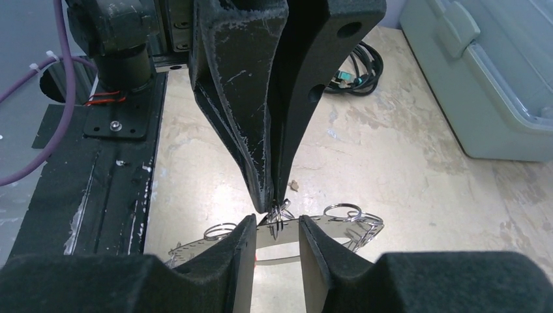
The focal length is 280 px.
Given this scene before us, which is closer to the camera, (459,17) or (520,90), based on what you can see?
(520,90)

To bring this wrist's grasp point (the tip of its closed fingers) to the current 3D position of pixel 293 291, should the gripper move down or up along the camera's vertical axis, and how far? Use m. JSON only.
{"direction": "down", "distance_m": 0.116}

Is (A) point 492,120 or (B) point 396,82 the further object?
(B) point 396,82

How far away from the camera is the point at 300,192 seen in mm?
372

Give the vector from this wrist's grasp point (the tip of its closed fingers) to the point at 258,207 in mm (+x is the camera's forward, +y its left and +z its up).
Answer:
(6, 11, 1)

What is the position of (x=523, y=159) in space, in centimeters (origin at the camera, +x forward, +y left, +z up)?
(49.8, -43.0, 0.2)

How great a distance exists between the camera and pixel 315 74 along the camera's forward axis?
0.338 ft

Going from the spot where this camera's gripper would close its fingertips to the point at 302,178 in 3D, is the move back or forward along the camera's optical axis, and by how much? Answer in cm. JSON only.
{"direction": "forward", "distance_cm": 23.6}

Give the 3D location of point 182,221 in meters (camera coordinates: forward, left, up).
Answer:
(0.318, 0.112, -0.069)

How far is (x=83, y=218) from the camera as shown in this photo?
0.953 feet

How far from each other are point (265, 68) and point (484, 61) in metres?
0.49

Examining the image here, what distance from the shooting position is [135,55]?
0.34 metres

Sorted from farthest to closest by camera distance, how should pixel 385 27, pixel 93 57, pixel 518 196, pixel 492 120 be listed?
pixel 385 27
pixel 518 196
pixel 492 120
pixel 93 57

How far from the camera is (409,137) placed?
47.6 cm

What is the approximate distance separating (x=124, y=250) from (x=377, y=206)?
311 millimetres

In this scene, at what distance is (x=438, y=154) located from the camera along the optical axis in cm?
47.1

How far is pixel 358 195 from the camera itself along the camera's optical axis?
15.36 inches

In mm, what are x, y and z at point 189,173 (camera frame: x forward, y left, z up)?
(350, 114, -17)

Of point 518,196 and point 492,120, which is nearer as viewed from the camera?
point 492,120

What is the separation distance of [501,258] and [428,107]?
1.853 ft

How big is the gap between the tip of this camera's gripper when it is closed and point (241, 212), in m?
0.20

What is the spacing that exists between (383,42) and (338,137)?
31.8 centimetres

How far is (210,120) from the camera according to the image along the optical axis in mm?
146

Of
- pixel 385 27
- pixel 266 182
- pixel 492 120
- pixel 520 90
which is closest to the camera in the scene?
pixel 266 182

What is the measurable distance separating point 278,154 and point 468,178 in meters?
0.45

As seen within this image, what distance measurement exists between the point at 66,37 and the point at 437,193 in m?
0.50

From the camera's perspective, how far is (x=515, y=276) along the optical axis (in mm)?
33
